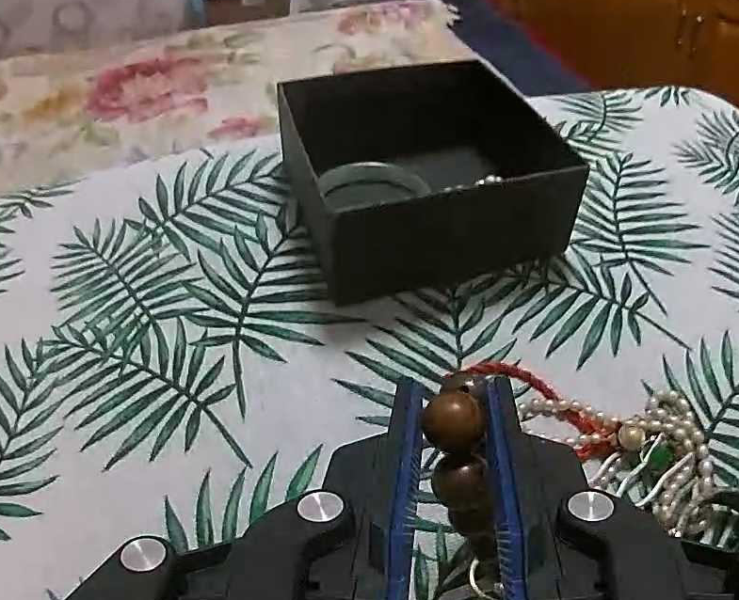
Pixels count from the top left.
**Question:** What's the z-distance of the point at (661, 336) from the camera? No need to be exact. Reply in plain English.
**Answer:** 252 millimeters, roughly.

**Question:** Along the viewing direction, how far away is the point at (135, 67)? No need to be exact. Reply in plain English.
**Answer:** About 1134 millimeters from the camera.

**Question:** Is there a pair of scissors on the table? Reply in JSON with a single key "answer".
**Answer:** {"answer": "no"}

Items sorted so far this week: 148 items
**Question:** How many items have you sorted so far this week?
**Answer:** 148 items

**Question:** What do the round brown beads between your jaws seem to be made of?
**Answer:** Polished wood, by the look of it

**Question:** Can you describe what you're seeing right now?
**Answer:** My gripper is around some round brown beads above a leaf-patterned cloth, with a tangle of pearly strands and red cord to the right and an open black box holding a pale ring-shaped item behind.

**Question:** Determine whether the black box at (457, 233) is positioned at a distance of less than 100 millimeters from the camera.
**Answer:** no

**Question:** What is the true 3D distance from the black box at (457, 233) to the wooden cabinet at (692, 26)? No need to be exact. Reply in plain English.
**Answer:** Roughly 1446 millimeters.

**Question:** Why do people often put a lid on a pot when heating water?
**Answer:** A lid keeps heat and steam in, so the water boils sooner and uses less energy.

